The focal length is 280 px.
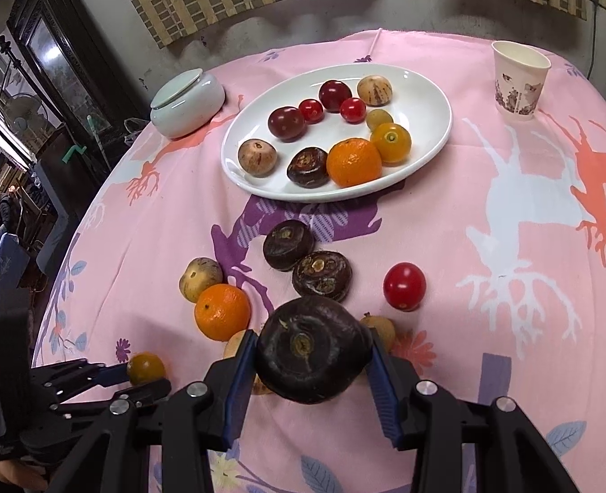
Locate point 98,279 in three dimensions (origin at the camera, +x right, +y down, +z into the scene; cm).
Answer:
(-29.3, 4.0, 31.4)

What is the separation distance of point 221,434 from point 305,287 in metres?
0.139

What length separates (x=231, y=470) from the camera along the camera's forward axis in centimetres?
15.4

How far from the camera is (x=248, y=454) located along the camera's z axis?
159 millimetres

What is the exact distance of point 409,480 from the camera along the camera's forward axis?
12.0 centimetres

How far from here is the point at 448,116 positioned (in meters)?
0.219

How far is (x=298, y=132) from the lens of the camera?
294mm

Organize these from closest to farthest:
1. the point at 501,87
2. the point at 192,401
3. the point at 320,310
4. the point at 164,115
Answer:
the point at 192,401, the point at 320,310, the point at 501,87, the point at 164,115

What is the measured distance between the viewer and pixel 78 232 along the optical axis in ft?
1.276

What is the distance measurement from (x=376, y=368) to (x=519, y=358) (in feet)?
0.426

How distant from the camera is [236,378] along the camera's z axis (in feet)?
0.264

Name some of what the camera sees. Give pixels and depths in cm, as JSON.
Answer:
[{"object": "bench", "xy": [519, 377], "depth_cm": 12.7}]

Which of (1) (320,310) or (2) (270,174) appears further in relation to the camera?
(2) (270,174)

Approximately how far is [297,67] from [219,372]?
0.474 metres

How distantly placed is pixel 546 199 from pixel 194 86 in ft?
1.612

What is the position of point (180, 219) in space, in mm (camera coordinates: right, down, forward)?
(-146, -34, 307)

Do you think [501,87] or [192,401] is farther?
[501,87]

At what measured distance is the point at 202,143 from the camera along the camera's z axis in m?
0.377
